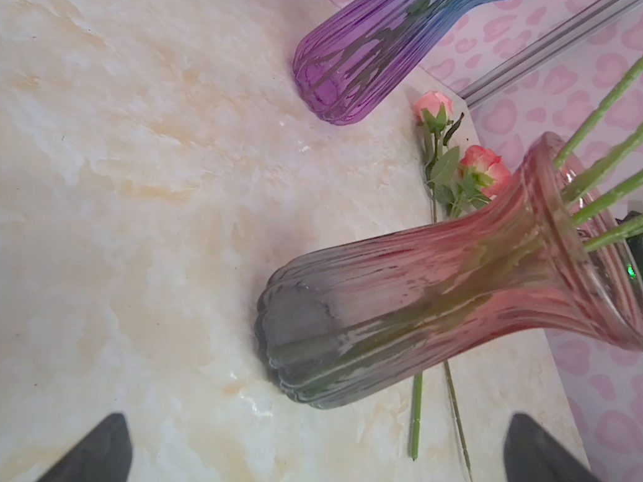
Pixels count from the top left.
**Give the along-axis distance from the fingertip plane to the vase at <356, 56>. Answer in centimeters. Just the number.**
36.9

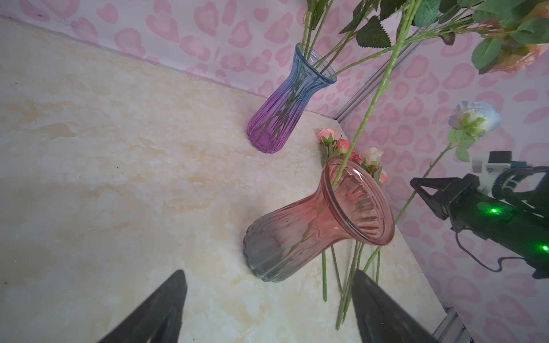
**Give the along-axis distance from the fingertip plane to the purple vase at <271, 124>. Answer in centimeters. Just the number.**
37.9

